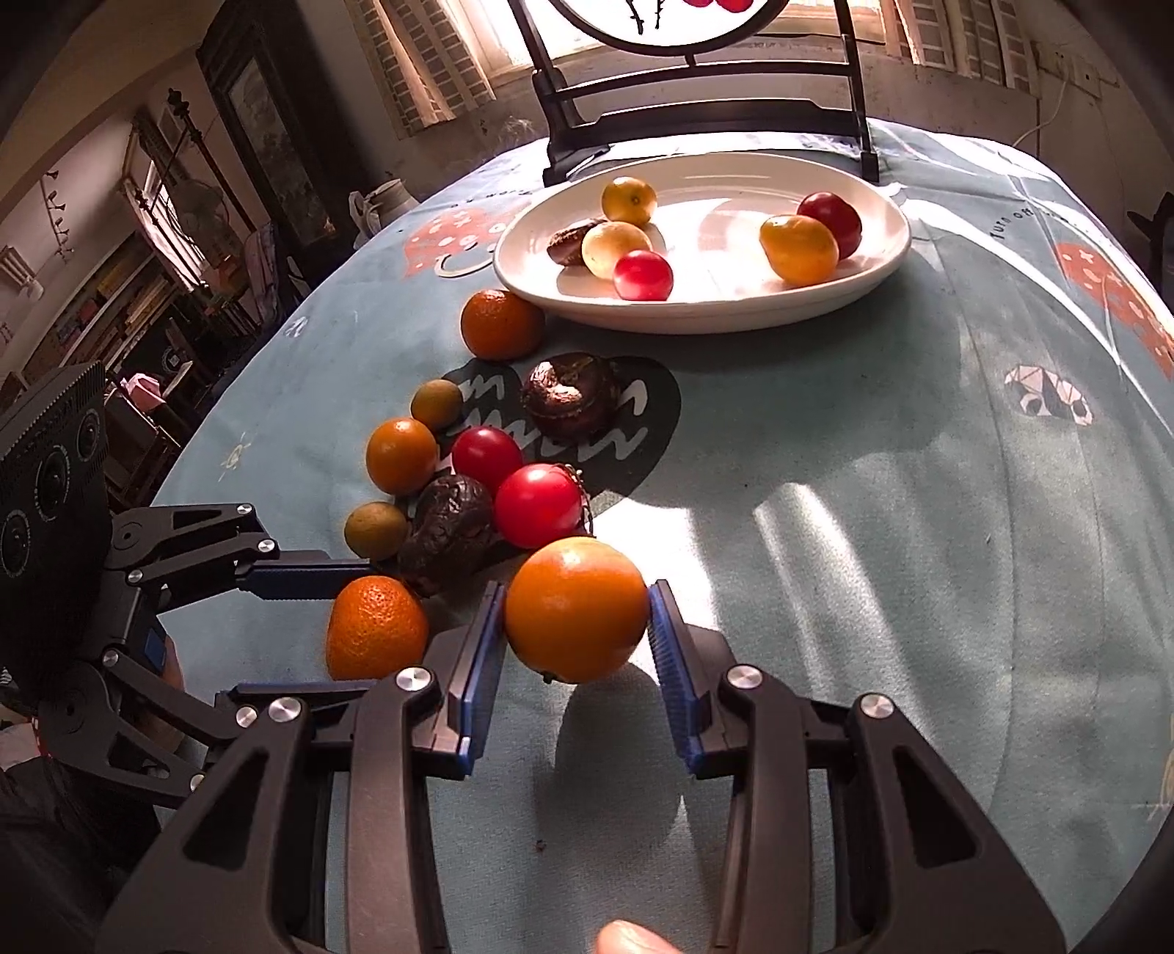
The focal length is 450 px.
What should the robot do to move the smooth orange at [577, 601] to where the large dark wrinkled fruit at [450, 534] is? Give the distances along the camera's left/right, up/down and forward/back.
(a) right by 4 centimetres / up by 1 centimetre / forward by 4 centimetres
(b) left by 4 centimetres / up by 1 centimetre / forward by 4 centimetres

b

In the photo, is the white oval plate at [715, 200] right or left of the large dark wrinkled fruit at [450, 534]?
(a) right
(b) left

a

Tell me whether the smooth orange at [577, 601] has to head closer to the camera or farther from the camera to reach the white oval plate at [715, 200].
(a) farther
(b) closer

a

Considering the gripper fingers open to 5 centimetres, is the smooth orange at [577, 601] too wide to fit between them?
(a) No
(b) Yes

a

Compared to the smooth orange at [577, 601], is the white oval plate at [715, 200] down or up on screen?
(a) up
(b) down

a

